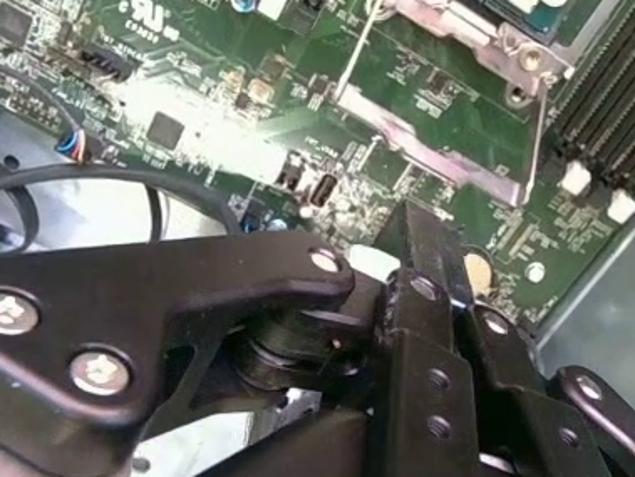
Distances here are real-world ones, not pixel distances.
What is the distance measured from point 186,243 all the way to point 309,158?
14.8 cm

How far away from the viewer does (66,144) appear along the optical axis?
0.759 ft

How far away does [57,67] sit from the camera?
0.239 metres

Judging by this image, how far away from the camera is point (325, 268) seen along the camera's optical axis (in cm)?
11.5

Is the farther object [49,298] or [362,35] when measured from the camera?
[362,35]

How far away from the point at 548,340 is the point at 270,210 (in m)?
0.122

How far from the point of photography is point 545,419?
0.305ft

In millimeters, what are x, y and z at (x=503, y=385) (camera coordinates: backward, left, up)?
(-104, -30, -24)

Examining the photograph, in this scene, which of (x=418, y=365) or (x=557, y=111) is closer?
(x=418, y=365)

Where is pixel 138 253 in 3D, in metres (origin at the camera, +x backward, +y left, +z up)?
(-0.093, 0.024, -0.002)

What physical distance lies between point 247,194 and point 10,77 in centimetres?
9.0

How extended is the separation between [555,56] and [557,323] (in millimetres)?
104

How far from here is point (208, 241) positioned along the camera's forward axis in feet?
0.341

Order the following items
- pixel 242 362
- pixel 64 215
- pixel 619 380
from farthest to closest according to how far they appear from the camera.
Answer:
1. pixel 64 215
2. pixel 619 380
3. pixel 242 362

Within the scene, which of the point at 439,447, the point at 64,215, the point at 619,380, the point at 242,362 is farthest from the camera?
the point at 64,215

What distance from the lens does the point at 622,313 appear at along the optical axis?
223 millimetres

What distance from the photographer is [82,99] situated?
0.242 metres

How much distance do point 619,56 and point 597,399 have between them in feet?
0.496

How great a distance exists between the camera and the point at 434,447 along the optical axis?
7.6 cm

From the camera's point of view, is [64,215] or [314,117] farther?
[64,215]

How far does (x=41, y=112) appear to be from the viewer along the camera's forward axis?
9.67 inches

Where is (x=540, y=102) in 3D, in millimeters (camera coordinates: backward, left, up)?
(-229, -78, 47)

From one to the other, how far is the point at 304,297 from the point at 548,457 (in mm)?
45
